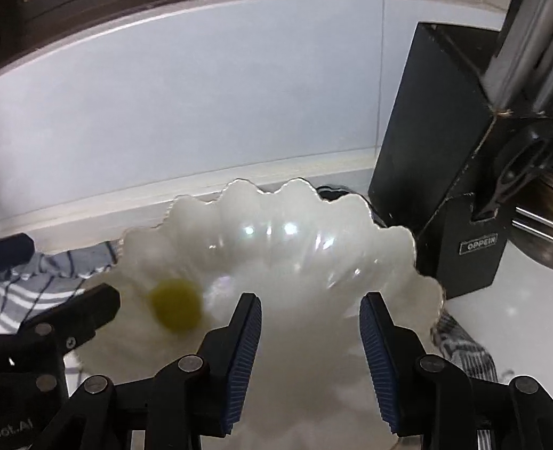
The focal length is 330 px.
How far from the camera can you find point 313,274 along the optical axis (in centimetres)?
30.6

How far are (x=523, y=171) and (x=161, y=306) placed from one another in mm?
300

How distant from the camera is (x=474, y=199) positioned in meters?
0.21

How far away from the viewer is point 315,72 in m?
0.31

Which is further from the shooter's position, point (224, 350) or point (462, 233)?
point (462, 233)

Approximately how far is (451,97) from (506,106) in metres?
0.04

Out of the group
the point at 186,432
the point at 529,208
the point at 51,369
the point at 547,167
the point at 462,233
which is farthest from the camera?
the point at 529,208

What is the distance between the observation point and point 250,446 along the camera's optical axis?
7.56 inches

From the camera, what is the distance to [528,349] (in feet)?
0.72

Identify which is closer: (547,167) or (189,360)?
(189,360)

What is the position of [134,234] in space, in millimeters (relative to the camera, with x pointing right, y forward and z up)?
(-134, 289, -10)

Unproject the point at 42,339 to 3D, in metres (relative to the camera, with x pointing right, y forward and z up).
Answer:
(-0.079, 0.085, -0.039)

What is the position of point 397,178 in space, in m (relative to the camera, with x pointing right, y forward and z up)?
(0.110, 0.284, 0.042)

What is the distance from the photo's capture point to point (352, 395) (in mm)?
213

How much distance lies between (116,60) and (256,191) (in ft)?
0.65

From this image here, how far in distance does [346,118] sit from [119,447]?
0.36m

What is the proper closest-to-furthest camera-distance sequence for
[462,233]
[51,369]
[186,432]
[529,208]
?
1. [186,432]
2. [51,369]
3. [462,233]
4. [529,208]

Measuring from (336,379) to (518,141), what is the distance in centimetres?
20.5

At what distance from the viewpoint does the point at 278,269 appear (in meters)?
0.32

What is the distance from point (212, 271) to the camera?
0.32m

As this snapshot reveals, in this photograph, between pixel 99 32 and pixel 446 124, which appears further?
pixel 99 32

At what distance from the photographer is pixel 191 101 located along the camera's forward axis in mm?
312

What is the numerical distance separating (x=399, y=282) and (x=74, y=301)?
8.81 inches
